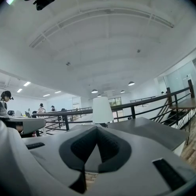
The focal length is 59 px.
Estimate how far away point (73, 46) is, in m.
1.887
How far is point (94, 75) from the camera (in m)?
4.262
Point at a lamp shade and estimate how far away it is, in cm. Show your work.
Position in the image: (102, 111)
Endpoints: (103, 96), (103, 122)
Apparent size = 122 − 96 = 26 px
Physical size ≈ 17.3 cm
Depth = focal length × physical size / apparent size = 59 × 17.3 / 26 = 39.3 cm
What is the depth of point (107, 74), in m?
4.276
